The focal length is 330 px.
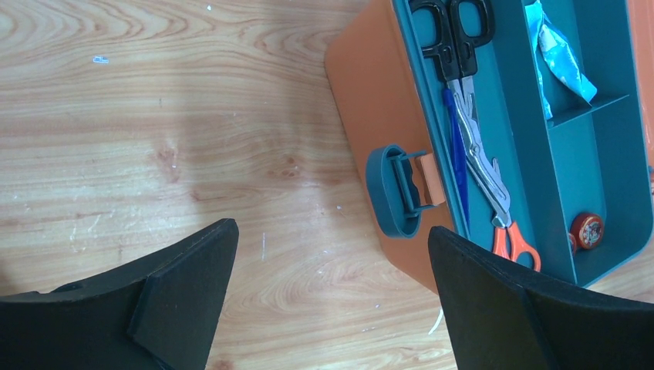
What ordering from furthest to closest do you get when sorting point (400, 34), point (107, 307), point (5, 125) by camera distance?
1. point (5, 125)
2. point (400, 34)
3. point (107, 307)

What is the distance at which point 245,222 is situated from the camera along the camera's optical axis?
265 mm

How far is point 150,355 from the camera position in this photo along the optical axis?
8.1 centimetres

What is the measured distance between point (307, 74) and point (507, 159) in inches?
6.41

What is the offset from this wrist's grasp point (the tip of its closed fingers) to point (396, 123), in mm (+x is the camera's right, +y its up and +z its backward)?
(38, 56, -45)

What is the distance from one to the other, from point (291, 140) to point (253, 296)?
13.1 cm

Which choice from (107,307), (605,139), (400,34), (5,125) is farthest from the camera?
(605,139)

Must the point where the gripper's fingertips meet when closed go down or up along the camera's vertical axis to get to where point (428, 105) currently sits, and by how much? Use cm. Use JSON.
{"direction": "up", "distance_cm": 5.9}

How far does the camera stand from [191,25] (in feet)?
0.786

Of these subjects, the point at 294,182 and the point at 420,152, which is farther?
the point at 294,182

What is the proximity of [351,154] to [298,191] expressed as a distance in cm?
5.6

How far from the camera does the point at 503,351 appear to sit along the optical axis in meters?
0.083

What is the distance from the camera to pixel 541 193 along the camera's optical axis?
209mm

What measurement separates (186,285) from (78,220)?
183mm

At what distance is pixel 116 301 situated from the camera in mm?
68

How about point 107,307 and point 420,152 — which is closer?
point 107,307

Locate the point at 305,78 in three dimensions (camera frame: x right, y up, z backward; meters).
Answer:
(-0.023, 0.090, -0.270)

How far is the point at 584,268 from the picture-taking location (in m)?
0.222

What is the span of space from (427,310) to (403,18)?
0.274 metres

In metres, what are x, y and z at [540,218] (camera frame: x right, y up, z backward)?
(0.136, -0.020, -0.216)

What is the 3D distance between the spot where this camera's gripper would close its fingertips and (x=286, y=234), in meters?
0.135

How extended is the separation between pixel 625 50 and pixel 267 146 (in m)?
0.249

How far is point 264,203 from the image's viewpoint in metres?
0.269

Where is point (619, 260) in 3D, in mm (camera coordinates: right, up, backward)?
(192, -49, -220)

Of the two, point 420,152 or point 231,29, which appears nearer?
point 420,152

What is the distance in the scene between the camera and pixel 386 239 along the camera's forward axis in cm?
28.5

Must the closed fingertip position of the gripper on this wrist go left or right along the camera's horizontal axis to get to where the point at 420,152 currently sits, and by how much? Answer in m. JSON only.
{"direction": "right", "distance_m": 0.046}
